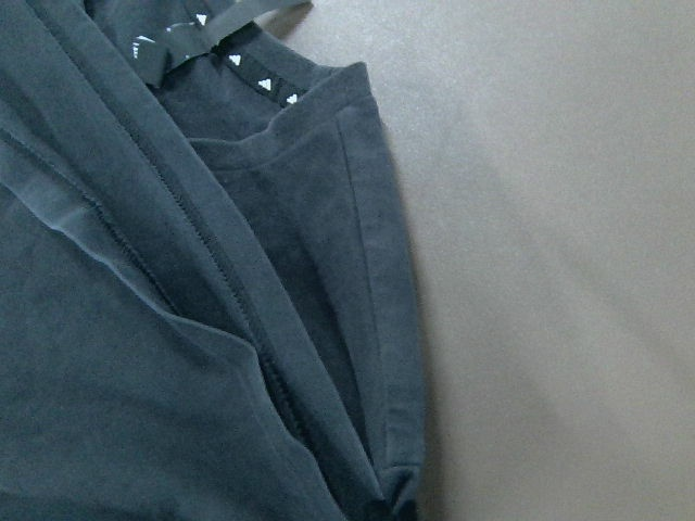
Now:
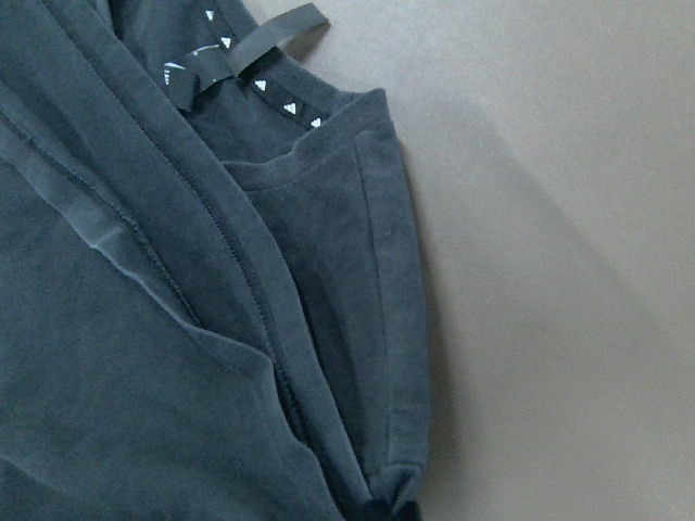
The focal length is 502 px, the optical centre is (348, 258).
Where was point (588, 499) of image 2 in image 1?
out of view
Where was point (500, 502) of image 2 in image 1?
out of view
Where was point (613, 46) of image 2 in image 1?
out of view
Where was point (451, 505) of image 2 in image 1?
out of view
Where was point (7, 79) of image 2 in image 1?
out of view
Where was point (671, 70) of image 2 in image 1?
out of view
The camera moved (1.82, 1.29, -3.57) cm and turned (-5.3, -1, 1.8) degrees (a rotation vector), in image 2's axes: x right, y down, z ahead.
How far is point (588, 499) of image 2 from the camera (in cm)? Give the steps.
In image 1: out of view, so can't triangulate
Depth ≈ 20.1 cm
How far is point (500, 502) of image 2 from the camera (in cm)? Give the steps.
In image 1: out of view, so can't triangulate
Depth ≈ 20.9 cm
